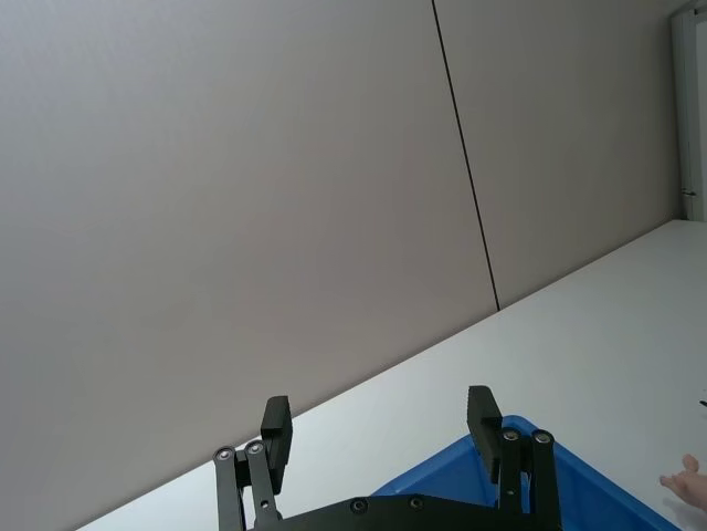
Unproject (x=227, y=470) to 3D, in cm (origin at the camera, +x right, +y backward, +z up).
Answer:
(-4.5, -15.3, -7.5)

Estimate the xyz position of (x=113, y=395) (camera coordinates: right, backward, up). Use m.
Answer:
(-0.281, -0.500, -0.158)

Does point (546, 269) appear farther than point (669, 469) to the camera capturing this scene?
Yes

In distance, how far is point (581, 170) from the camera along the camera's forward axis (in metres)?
0.708

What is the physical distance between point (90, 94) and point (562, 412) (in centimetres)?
59.2

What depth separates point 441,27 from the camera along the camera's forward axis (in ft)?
1.884

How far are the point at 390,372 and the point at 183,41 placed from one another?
1.571ft

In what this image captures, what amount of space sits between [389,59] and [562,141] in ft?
1.046

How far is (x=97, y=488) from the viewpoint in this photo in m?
0.510

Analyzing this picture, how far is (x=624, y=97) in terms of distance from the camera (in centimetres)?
71.2

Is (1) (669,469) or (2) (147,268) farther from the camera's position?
(2) (147,268)

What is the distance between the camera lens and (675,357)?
483 millimetres

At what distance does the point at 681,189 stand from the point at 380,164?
60.9 centimetres

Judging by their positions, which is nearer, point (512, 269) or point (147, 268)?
point (147, 268)

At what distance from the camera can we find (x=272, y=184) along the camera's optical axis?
1.735ft

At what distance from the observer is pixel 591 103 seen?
0.690m

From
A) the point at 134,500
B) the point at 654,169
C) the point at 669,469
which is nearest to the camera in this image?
the point at 669,469

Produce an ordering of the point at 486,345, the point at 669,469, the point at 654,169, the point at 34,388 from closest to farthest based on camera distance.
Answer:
the point at 669,469 < the point at 34,388 < the point at 486,345 < the point at 654,169

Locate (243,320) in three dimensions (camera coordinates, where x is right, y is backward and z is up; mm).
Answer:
(-139, -543, -76)

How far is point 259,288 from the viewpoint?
543 millimetres

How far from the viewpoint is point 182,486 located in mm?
511

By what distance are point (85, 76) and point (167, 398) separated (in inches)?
14.47

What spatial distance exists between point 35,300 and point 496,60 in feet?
2.125
